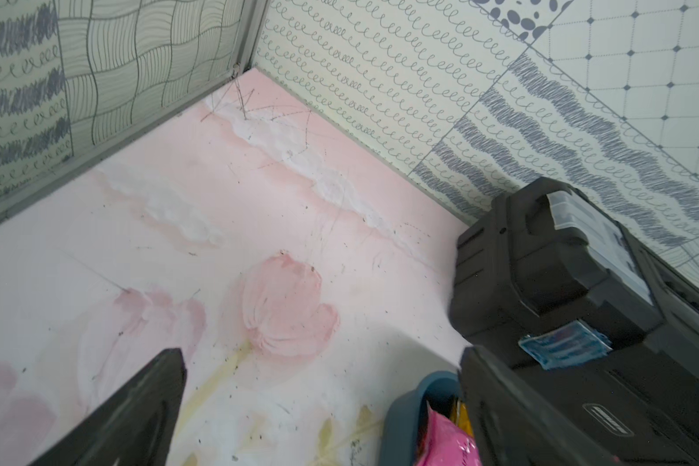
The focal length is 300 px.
Input: Distance and direction, both horizontal and vertical, from the gripper's aim to the large black toolbox at (673, 376)? I need it in inches. Leave out the unit. Positive means right and up.
Output: [14.0, -7.9]
Input: what is distance of the large black toolbox at (673, 376) to the camera
I need it in inches. Leave out the unit.
Output: 11.8
